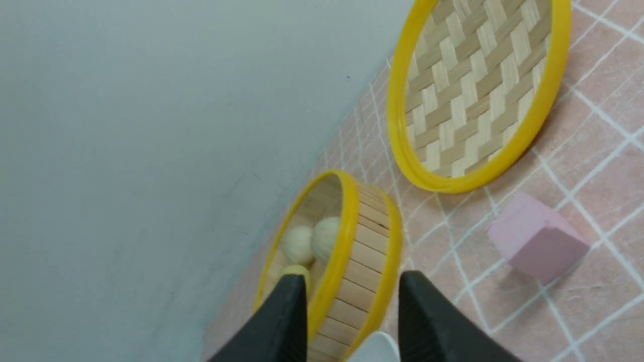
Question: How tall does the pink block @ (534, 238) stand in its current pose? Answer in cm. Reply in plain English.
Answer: Its top is 3.5 centimeters up.

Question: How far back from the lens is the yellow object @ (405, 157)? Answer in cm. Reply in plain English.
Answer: It's about 47.1 centimeters away.

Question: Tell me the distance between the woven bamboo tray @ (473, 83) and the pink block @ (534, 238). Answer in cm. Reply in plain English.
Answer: About 20.9 centimeters.

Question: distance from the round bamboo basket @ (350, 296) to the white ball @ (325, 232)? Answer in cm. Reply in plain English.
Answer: They're about 8.3 centimeters apart.

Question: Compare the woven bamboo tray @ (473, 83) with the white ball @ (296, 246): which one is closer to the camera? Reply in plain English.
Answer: The woven bamboo tray is closest.

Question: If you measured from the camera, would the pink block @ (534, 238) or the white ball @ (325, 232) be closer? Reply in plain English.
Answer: The pink block is closer to the camera.

